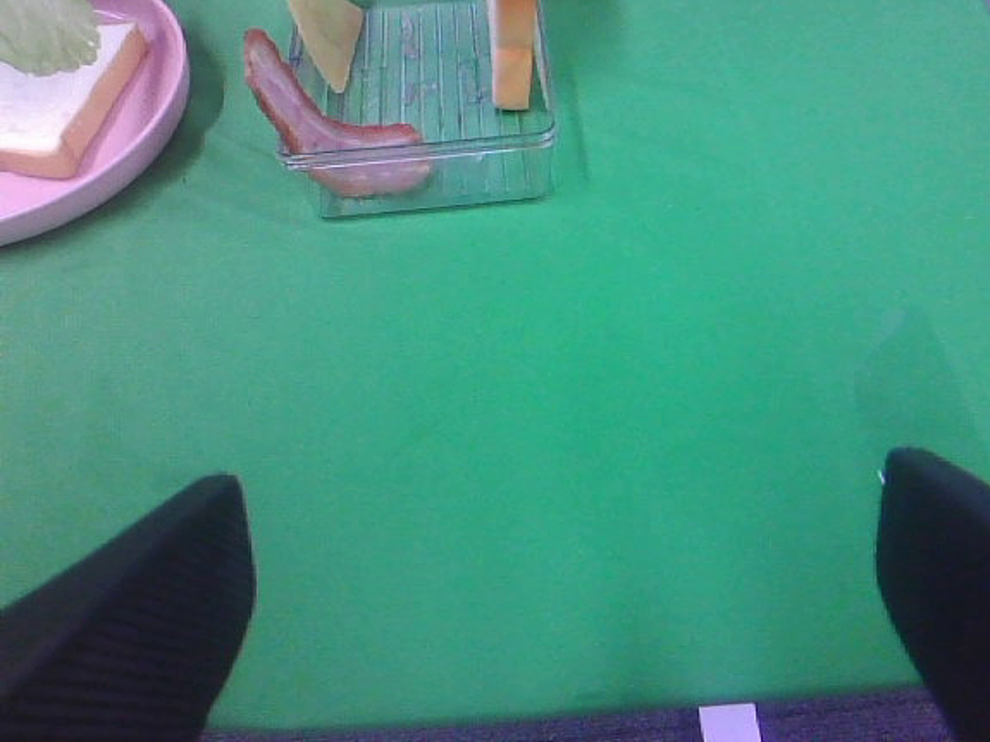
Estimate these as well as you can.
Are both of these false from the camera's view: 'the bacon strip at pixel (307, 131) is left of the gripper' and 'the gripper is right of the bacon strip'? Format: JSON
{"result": "no"}

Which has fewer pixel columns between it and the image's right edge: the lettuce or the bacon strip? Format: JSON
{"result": "the bacon strip"}

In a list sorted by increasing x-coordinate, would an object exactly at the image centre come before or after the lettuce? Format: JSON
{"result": "after"}

